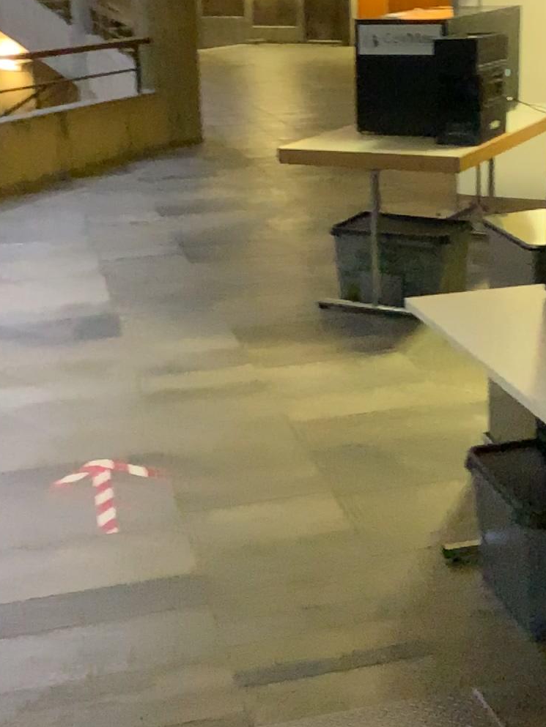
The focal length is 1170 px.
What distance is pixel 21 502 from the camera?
11.5ft

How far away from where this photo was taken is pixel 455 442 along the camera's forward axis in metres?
3.86

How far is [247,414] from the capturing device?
4081 mm

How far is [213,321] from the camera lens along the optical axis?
16.3 ft

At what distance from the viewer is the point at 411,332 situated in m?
4.74

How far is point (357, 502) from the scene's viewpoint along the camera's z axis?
346 centimetres

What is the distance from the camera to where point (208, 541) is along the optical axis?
3.26 m

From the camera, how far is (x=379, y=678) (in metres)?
2.63

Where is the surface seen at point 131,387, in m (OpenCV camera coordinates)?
(-0.52, 0.09, 4.34)

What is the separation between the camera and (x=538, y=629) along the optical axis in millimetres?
2767
